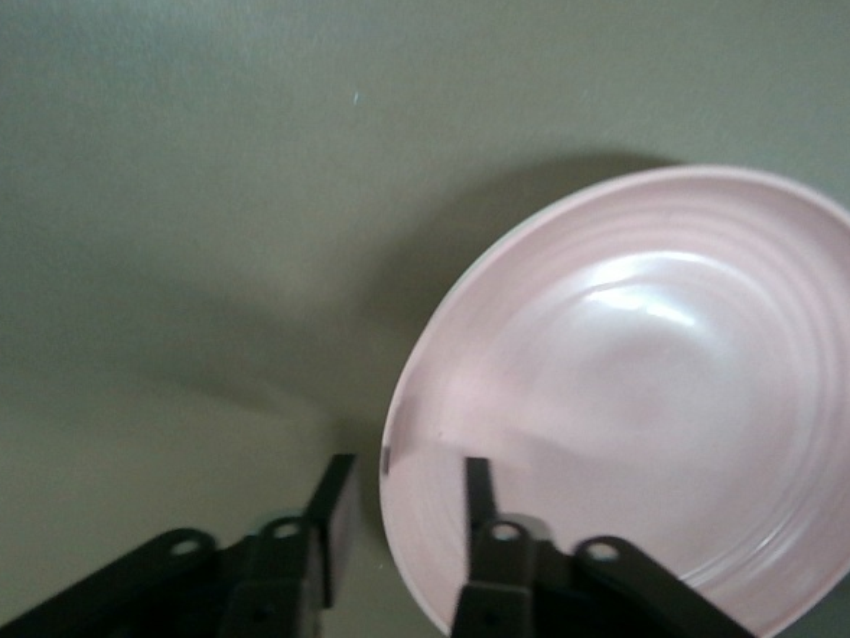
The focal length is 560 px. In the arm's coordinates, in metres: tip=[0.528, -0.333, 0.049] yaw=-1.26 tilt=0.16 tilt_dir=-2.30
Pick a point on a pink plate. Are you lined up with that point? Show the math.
Pink plate: pixel (668, 357)
Where the gripper would land: (407, 467)
Offset right in the picture ≈ 0.096 m
Offset up in the picture ≈ 0.029 m
Picture right, in the arm's axes = (cos(yaw), sin(yaw)) = (cos(-1.26), sin(-1.26)) = (0.306, -0.952)
Picture up, in the arm's axes = (-sin(yaw), cos(yaw)) = (0.952, 0.306)
Move = offset right × picture right + offset up × picture up = 0.096 × (0.306, -0.952) + 0.029 × (0.952, 0.306) = (0.057, -0.083) m
Goal = tip + move = (0.528, -0.333) + (0.057, -0.083) = (0.585, -0.416) m
Distance to move = √(0.057² + (-0.083)²) = 0.101 m
Lined up (within 0.02 m)? 0.101 ≥ 0.02, so no
